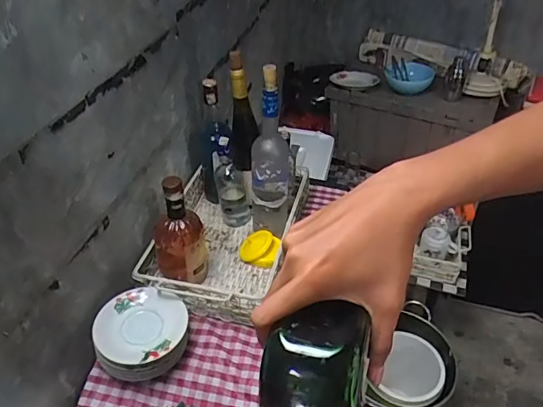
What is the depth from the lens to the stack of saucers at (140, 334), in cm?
77.5
